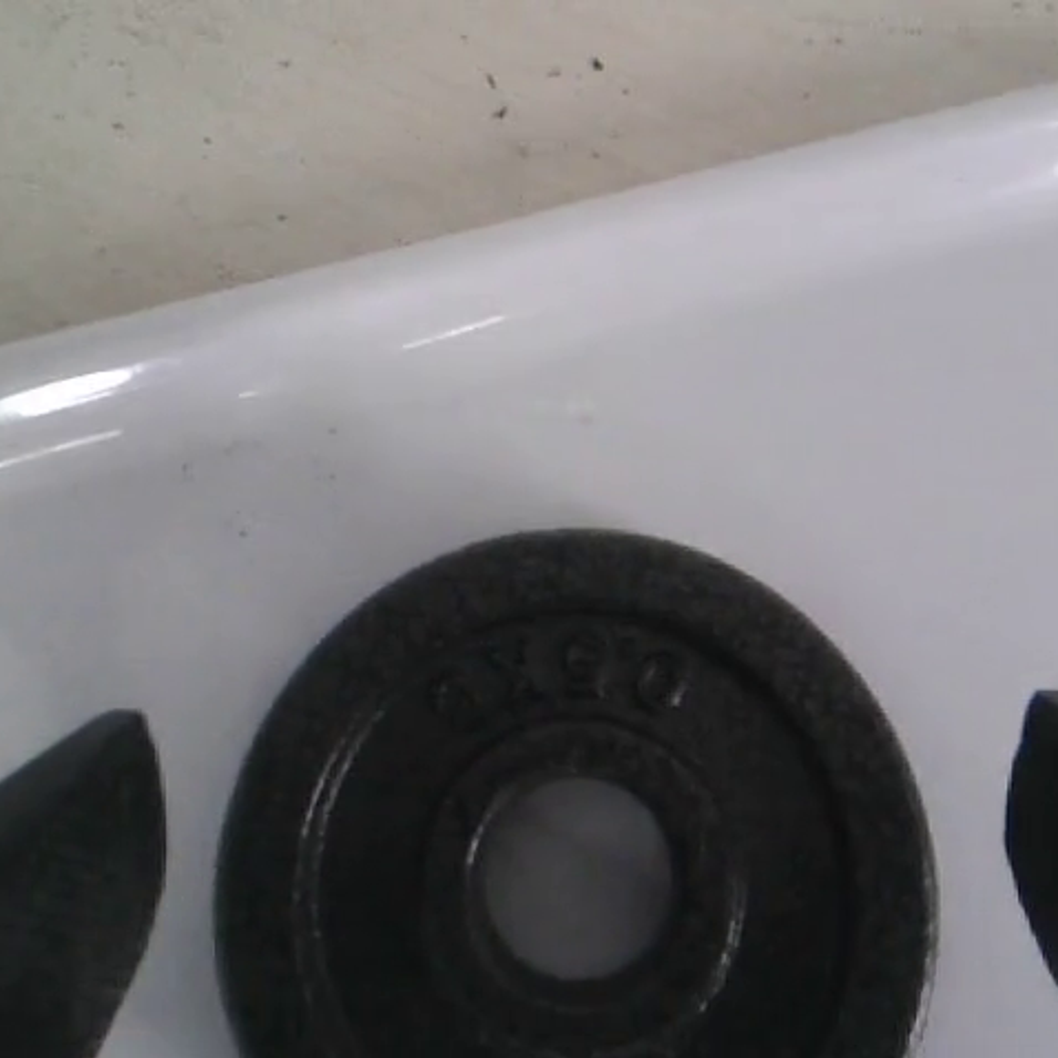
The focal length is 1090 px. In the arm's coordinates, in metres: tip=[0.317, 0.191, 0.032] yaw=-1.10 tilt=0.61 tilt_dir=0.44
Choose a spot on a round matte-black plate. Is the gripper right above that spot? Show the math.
Round matte-black plate: at (782, 753)
Spot straight below the gripper: (594, 786)
Offset right in the image ≈ 0.025 m
Offset up in the image ≈ 0.004 m
Image right, in the arm's axes = (cos(yaw), sin(yaw)) = (cos(-1.10), sin(-1.10)) = (0.454, -0.891)
Image up, in the arm's axes = (-sin(yaw), cos(yaw)) = (0.891, 0.454)
Move = offset right × image right + offset up × image up = 0.025 × (0.454, -0.891) + 0.004 × (0.891, 0.454) = (0.015, -0.020) m
Goal = tip + move = (0.317, 0.191) + (0.015, -0.020) = (0.332, 0.171) m
Distance to move = √(0.015² + (-0.020)²) = 0.025 m
Lined up (within 0.02 m)? 0.025 ≥ 0.02, so no
